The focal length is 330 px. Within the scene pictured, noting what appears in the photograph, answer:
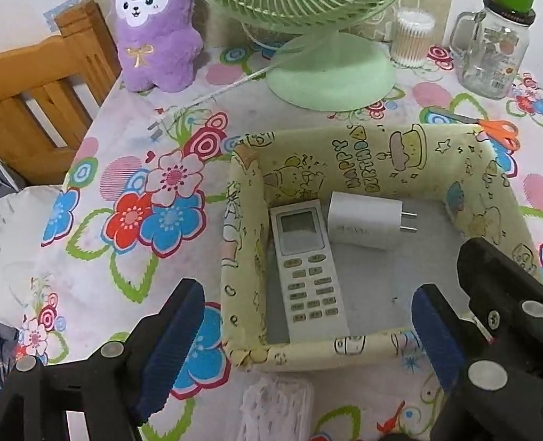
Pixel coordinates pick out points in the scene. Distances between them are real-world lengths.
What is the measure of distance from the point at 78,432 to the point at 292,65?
485mm

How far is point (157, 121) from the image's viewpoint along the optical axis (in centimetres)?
40.3

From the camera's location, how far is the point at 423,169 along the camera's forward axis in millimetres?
251

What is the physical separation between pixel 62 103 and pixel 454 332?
722 mm

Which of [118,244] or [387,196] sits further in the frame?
[118,244]

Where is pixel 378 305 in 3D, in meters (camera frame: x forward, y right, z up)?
(0.249, 0.085, -0.070)

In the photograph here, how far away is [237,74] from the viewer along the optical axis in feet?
1.423

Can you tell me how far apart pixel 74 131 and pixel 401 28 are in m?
0.672

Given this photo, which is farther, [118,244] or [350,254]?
[118,244]

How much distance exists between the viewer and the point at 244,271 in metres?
0.198

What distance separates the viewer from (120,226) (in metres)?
0.330

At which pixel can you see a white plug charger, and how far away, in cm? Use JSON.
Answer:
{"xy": [368, 222], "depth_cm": 23.8}

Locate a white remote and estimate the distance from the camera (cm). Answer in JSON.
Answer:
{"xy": [309, 272], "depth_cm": 24.9}

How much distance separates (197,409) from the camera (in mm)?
232

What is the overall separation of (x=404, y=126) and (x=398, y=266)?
0.387 ft

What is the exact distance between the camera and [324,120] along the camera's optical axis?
36.5 centimetres

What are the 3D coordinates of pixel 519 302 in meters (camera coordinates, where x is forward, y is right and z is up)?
(0.065, 0.063, -0.023)

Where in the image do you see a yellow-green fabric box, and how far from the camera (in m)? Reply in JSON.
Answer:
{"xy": [317, 349], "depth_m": 0.155}

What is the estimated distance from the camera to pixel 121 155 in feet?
1.254

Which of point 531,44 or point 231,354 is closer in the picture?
point 231,354
